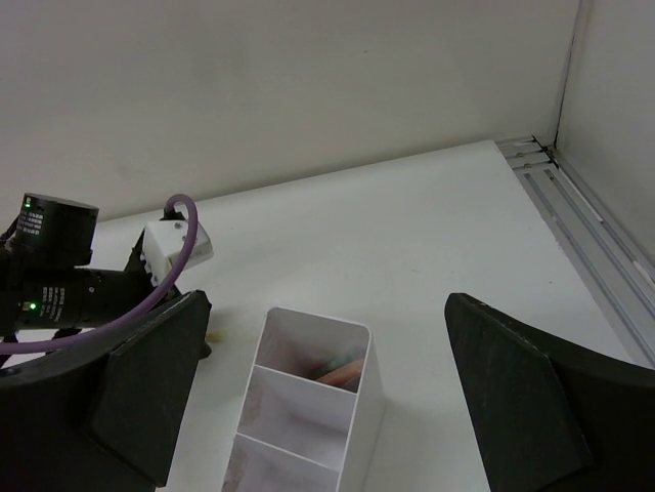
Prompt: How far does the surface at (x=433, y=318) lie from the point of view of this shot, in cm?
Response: 45.5

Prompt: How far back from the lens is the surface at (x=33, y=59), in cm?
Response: 52.3

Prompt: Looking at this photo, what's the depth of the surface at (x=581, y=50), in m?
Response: 0.541

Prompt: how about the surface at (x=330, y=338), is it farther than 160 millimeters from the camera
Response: Yes

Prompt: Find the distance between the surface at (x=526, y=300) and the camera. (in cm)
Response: 44.3

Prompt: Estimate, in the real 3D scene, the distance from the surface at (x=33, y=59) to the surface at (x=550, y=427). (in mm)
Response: 676

